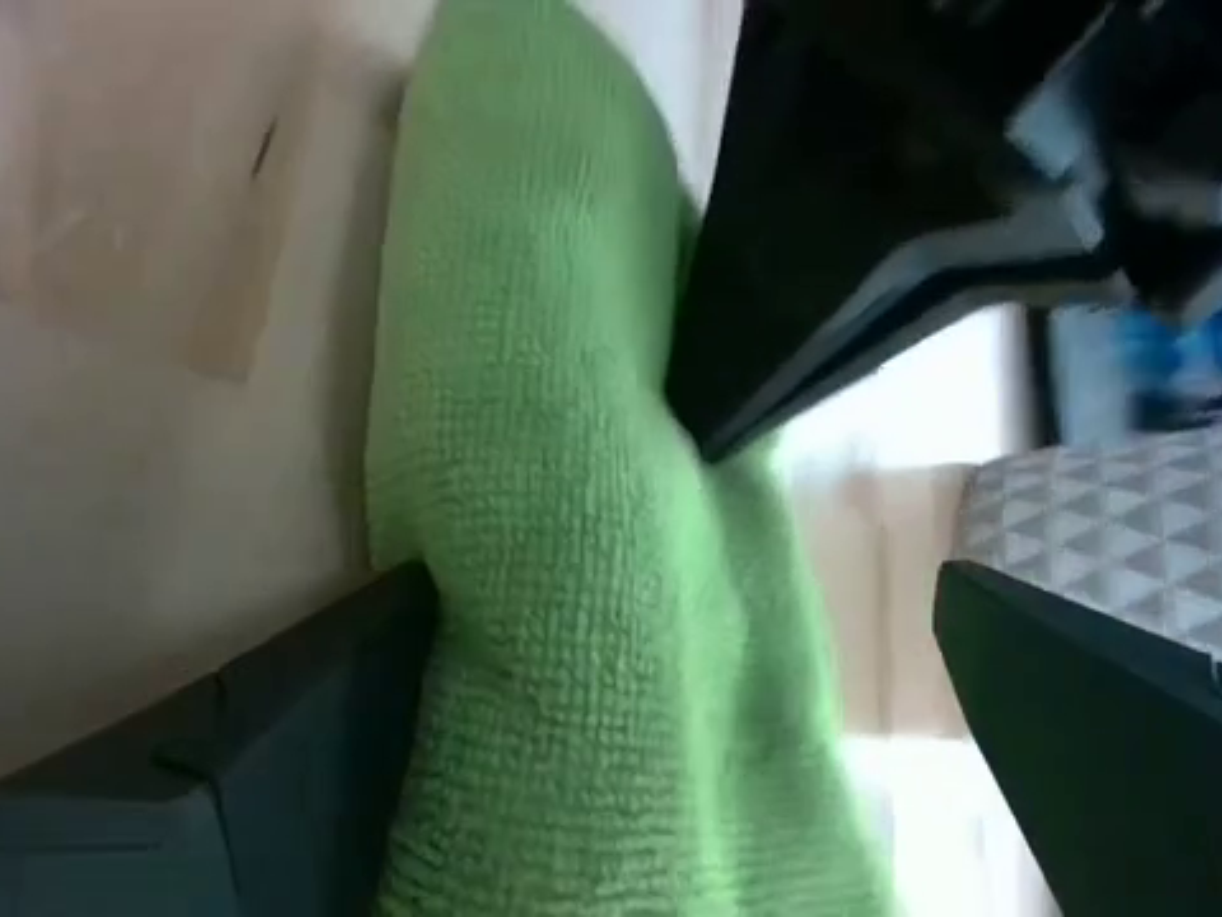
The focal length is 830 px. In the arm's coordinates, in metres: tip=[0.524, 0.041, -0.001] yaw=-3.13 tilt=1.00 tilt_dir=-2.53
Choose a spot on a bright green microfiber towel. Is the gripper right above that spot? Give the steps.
Bright green microfiber towel: pixel (627, 780)
Where the gripper would land: (694, 601)
Error right in the image: about -0.018 m
Error up in the image: about -0.020 m
Image right, in the arm's axes = (cos(yaw), sin(yaw)) = (cos(-3.13), sin(-3.13)) = (-1.000, -0.012)
Image up, in the arm's axes = (-sin(yaw), cos(yaw)) = (0.012, -1.000)
Move = error right * image right + error up * image up = -0.018 * (-1.000, -0.012) + (-0.020) * (0.012, -1.000) = (0.018, 0.020) m
New position = tip + move = (0.524, 0.041) + (0.018, 0.020) = (0.542, 0.061) m
Distance to move = sqrt(0.018^2 + 0.020^2) = 0.027 m
Lined up (within 0.02 m)? 0.027 >= 0.02, so no
